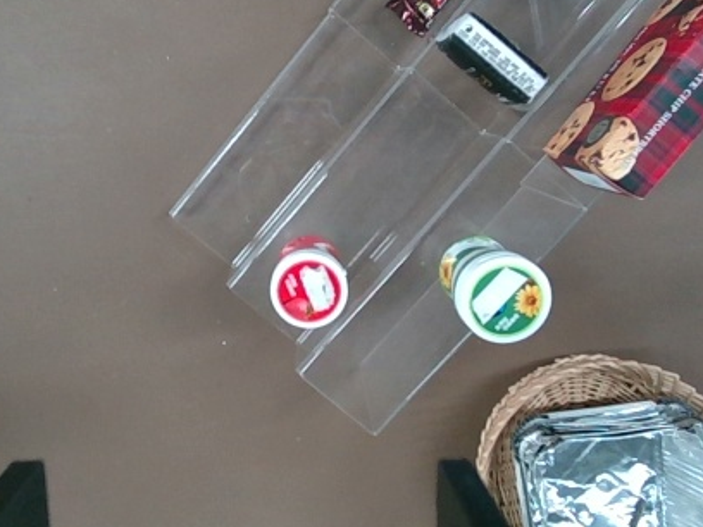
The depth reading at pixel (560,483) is 63.6 centimeters.
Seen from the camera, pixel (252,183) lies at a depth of 61.7 centimeters.
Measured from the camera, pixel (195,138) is 60.4 centimeters away.
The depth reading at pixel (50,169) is 60.4 centimeters.
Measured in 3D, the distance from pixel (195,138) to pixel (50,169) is 13.8 centimeters.
